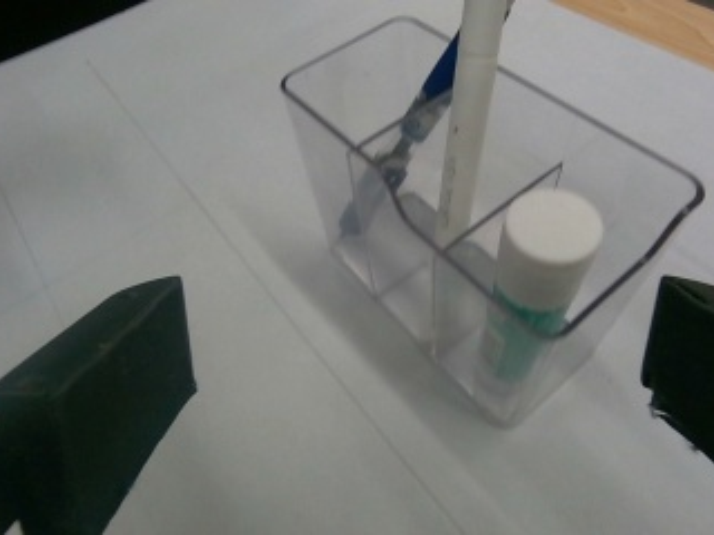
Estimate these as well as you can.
How far are the white pen seen at (471, 110) and the glue stick seen at (547, 257) from each other? Give it in mm. Roughly is fine.
=> 65
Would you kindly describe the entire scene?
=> A transparent plastic organiser with separate compartments stands on a pale surface marked with faint lines. It holds a blue and silver implement, a slender white item and a white-capped cylinder with a green lower part. Two dark gripper fingers are visible at the left and right edges, and a wooden surface appears in the upper right corner.
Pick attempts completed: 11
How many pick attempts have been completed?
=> A total of 11 pick attempts have been completed.
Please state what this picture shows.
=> The picture shows a clear, divided plastic container holding several stationery items on a white surface, with dark gripper fingers at either side.
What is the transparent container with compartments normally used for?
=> Organising stationery
